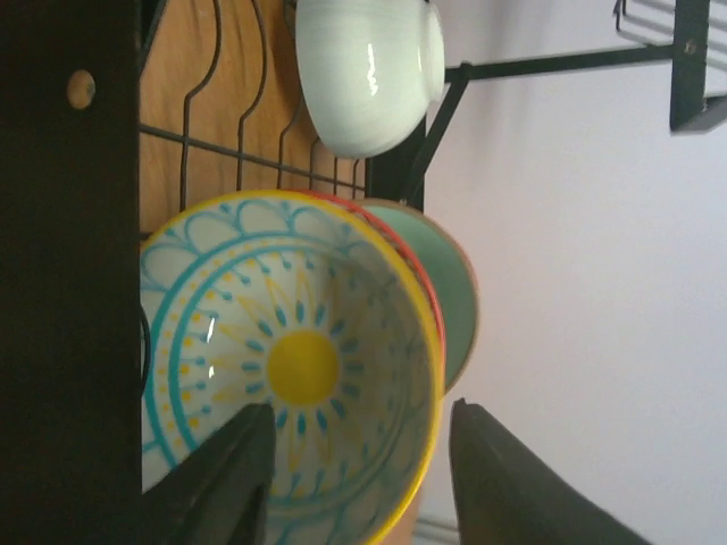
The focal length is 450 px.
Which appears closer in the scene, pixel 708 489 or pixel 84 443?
pixel 84 443

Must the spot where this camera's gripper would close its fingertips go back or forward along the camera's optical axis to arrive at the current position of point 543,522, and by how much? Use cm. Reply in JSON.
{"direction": "back", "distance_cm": 4.1}

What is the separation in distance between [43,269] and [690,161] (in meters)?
0.528

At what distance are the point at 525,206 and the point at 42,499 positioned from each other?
501mm

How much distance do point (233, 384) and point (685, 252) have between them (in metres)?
0.497

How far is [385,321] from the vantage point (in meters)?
0.146

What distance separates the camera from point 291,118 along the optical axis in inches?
11.23

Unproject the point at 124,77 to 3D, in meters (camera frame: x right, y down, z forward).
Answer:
(-0.050, -0.040, 0.093)

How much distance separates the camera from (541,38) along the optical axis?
445 millimetres

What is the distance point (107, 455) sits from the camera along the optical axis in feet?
0.332

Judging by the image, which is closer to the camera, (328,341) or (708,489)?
(328,341)

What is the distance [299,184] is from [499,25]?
31.0 centimetres

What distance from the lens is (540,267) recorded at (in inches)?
20.94

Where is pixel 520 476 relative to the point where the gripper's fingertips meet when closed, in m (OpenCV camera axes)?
(0.022, -0.005, -0.033)

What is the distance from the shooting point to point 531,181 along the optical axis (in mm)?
500

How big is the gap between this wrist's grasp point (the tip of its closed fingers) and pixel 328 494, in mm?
65

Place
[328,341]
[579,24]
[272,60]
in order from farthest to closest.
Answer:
[579,24] > [272,60] > [328,341]

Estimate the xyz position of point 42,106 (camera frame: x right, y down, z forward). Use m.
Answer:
(-0.074, -0.038, 0.103)

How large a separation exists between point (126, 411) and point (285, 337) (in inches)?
2.75

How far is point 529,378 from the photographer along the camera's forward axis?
59.4 centimetres

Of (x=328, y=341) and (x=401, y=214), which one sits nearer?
(x=328, y=341)

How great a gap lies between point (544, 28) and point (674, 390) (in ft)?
1.427

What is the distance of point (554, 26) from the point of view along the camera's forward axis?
1.433 ft

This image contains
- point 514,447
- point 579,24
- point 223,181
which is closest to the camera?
point 514,447

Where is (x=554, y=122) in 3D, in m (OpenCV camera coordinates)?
(0.205, -0.155, 0.468)

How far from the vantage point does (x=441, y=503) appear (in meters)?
0.748

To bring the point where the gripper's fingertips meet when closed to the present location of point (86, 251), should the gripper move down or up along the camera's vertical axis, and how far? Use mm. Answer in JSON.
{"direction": "up", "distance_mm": 38}
